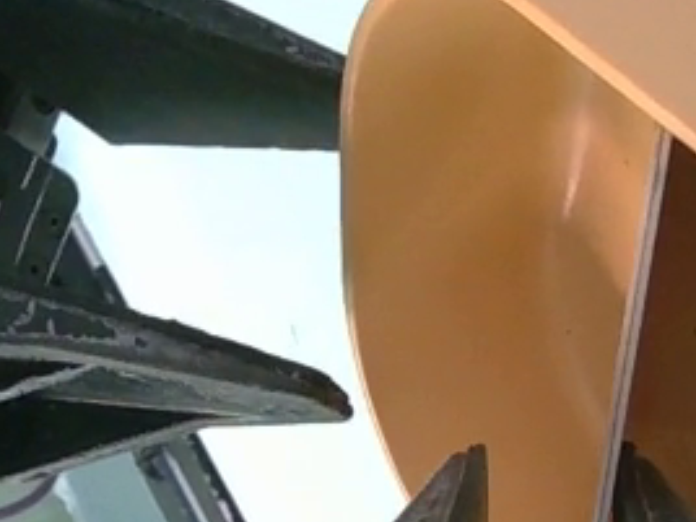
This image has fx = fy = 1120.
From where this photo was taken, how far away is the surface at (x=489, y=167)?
6.9 inches.
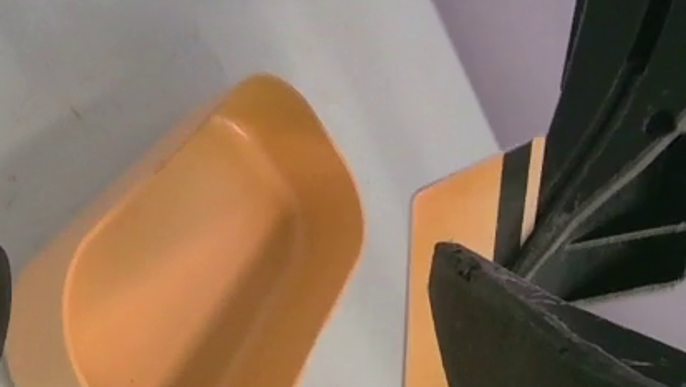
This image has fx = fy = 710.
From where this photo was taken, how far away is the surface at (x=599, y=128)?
9.6 inches.
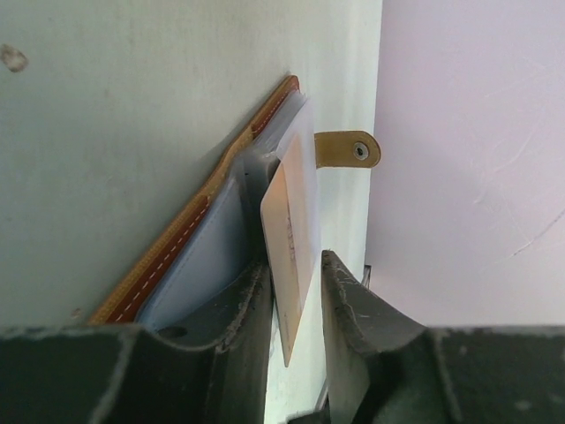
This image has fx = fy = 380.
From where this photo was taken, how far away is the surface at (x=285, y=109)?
6.5 inches.
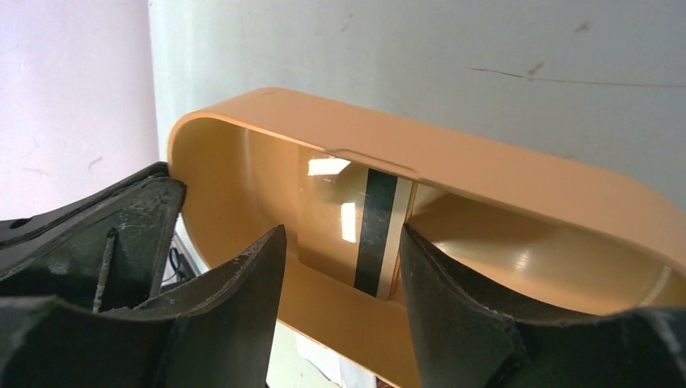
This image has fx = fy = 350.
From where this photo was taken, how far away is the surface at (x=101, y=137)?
28.5 inches.
